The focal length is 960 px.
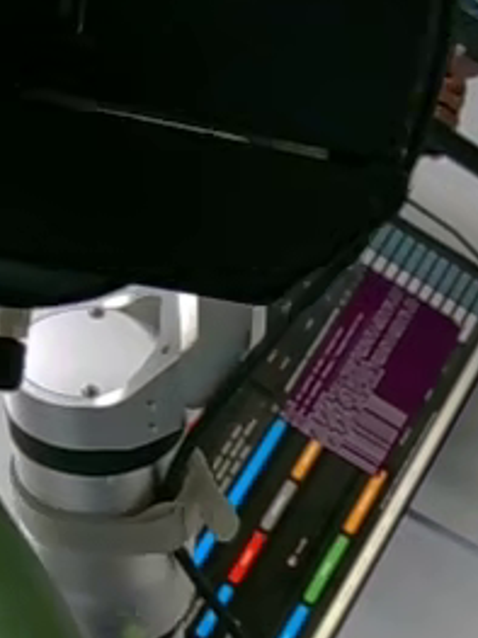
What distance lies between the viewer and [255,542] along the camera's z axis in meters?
1.958

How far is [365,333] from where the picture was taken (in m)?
2.130

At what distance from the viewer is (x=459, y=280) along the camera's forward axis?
7.151ft

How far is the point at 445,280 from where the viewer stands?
7.150 feet

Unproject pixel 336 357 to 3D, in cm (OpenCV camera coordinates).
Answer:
(21.3, 8.6, 210.8)

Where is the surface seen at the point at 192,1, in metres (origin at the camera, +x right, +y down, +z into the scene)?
(-0.005, -0.035, 0.117)

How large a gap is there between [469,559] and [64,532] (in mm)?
2058

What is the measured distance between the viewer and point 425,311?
7.052ft

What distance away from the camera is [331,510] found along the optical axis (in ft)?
6.493

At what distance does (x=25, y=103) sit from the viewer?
0.119 meters

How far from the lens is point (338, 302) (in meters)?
2.156

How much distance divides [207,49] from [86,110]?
16 mm

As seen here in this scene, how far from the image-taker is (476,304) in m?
2.158

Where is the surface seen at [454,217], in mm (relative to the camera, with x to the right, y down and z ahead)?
(526, -245, 2359)
